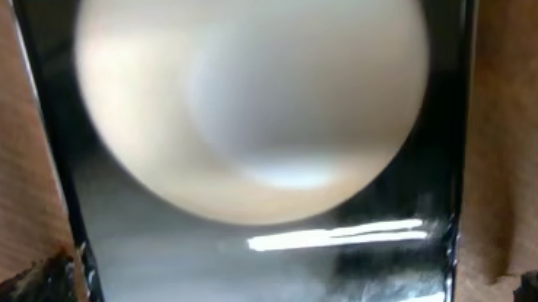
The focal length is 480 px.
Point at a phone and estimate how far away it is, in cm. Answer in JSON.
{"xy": [299, 299], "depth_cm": 9.5}
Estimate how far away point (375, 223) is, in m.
0.091
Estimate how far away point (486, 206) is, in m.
0.099
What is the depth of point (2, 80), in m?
0.084
